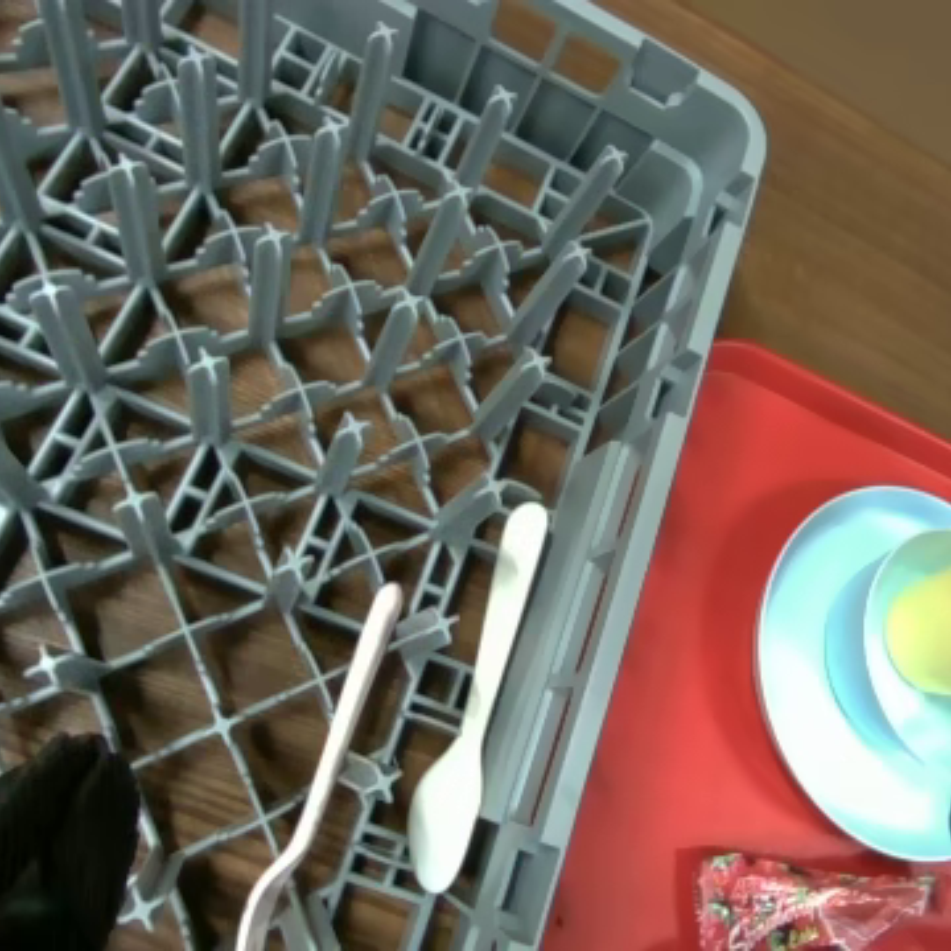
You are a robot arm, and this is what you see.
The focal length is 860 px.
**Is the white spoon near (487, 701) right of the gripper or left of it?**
Left

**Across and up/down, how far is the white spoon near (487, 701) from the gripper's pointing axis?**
Left by 2.3 cm, down by 16.0 cm

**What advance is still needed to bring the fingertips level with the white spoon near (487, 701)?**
~19.9 cm

